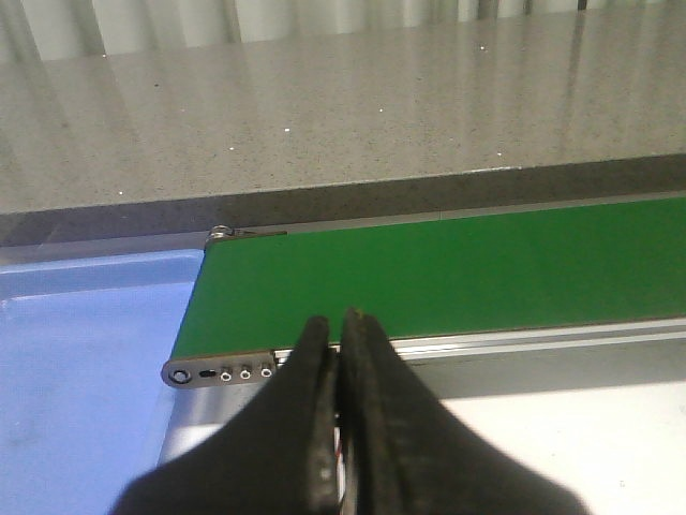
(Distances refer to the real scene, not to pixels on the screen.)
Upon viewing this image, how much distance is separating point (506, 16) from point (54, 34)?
916mm

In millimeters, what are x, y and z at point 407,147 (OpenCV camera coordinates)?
(70, -95, 579)

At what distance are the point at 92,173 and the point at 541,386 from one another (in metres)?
0.51

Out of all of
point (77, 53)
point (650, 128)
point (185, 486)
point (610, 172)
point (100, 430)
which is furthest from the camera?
point (77, 53)

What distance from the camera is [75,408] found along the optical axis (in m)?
0.44

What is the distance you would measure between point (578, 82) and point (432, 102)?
196 mm

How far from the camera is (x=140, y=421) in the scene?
16.50 inches

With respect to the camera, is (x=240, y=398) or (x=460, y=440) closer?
(x=460, y=440)

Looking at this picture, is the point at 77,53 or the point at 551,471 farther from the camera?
the point at 77,53

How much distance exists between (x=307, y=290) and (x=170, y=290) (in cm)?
20.0

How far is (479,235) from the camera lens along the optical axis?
18.37 inches

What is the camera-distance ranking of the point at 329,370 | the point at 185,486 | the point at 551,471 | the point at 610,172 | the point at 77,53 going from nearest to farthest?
the point at 185,486 → the point at 329,370 → the point at 551,471 → the point at 610,172 → the point at 77,53

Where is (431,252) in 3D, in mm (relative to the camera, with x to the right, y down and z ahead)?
(76, 16, 453)

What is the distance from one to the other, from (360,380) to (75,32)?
121.3cm

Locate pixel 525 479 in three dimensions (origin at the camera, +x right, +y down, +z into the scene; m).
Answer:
(0.022, 0.030, 0.064)

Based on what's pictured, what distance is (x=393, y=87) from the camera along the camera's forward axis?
0.76 m

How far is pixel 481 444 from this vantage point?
0.07m

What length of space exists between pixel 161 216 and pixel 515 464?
1.703ft

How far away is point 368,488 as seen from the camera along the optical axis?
7.8 centimetres

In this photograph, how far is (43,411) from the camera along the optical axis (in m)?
0.44

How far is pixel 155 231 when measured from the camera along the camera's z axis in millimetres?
550

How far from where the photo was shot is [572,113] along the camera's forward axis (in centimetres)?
61.6

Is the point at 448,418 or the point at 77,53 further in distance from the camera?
the point at 77,53
